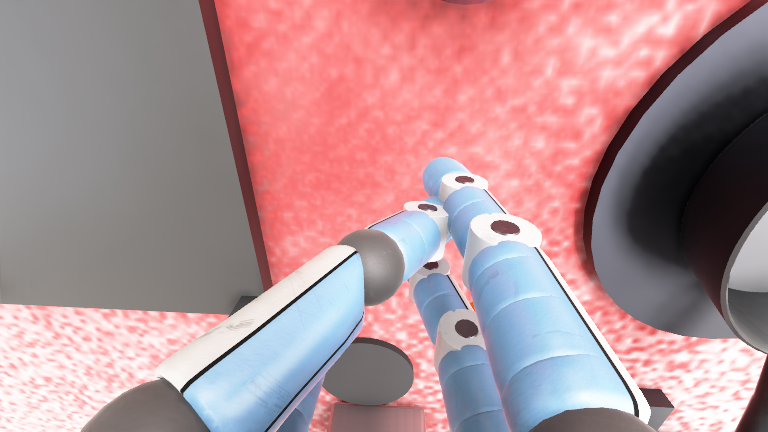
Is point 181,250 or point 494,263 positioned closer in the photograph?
point 494,263

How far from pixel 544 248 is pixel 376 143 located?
0.131 metres

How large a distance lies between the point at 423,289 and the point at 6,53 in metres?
0.229

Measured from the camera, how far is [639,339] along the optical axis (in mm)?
245

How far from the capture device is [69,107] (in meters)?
0.164

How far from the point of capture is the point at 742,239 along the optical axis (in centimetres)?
13.5

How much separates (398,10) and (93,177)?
196 mm

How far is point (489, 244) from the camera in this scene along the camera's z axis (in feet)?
0.245

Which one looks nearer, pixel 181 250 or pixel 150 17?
pixel 150 17

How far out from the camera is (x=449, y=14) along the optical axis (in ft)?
0.488

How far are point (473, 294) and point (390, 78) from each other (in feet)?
0.425

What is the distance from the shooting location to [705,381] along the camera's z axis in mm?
264

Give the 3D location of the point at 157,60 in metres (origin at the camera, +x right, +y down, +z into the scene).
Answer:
(-0.109, -0.075, 0.151)

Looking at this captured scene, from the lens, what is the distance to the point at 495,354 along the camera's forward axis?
0.183 feet

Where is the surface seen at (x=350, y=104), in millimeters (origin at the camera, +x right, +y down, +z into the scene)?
(-18, -61, 171)

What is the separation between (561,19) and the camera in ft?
0.484

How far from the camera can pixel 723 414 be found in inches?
11.20

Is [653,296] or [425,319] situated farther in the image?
[653,296]

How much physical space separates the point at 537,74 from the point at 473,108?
34 mm

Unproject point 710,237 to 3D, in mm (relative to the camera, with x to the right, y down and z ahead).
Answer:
(160, 11, 153)

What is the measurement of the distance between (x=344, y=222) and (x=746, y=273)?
250mm

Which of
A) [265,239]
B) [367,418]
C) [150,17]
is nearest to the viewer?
[150,17]

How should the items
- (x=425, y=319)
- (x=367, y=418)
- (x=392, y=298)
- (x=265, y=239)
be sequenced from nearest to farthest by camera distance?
1. (x=425, y=319)
2. (x=265, y=239)
3. (x=392, y=298)
4. (x=367, y=418)
